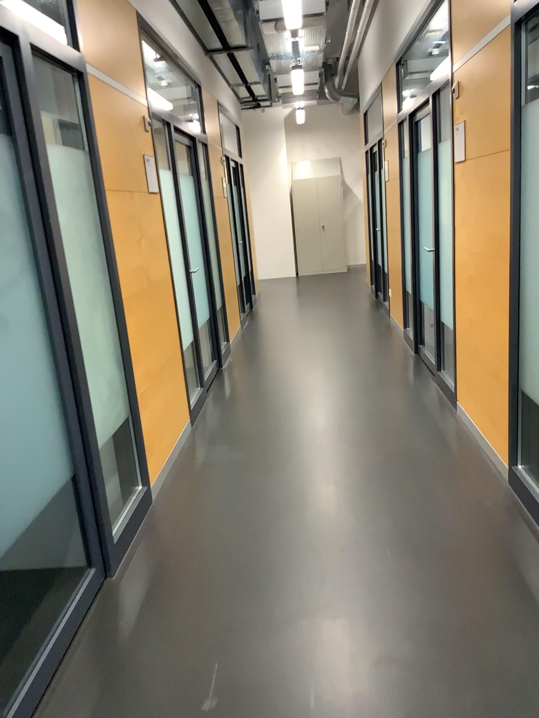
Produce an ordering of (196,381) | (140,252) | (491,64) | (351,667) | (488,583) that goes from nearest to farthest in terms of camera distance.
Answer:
(351,667) → (488,583) → (491,64) → (140,252) → (196,381)

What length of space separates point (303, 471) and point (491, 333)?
4.00 ft

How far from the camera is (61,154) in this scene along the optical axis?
7.79 feet

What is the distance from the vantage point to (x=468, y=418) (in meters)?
3.35

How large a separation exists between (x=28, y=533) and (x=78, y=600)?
1.39 ft

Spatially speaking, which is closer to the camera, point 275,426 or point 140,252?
point 140,252

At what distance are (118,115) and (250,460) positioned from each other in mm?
1991

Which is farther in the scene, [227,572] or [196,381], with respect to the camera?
[196,381]

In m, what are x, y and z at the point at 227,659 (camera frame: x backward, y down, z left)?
(-1.95, 1.01, 0.13)

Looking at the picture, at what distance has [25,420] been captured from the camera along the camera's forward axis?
6.35 feet

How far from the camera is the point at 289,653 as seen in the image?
195 cm

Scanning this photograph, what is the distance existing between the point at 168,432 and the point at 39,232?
1.63 meters

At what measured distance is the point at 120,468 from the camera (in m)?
2.81

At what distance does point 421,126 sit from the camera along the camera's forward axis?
4.69 m

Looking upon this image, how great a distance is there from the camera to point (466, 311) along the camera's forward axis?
10.6 ft

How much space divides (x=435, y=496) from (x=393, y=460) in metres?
0.47

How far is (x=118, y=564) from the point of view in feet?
8.30

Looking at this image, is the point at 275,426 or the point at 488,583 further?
the point at 275,426

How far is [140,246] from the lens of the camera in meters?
3.26

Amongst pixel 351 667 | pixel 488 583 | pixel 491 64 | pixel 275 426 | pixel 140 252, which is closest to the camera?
pixel 351 667

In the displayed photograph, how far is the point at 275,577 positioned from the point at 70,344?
1.20 m

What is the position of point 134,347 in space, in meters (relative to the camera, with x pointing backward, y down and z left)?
(-3.07, -0.02, 0.69)

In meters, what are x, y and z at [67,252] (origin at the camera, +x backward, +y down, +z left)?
(-2.32, -0.38, 0.78)
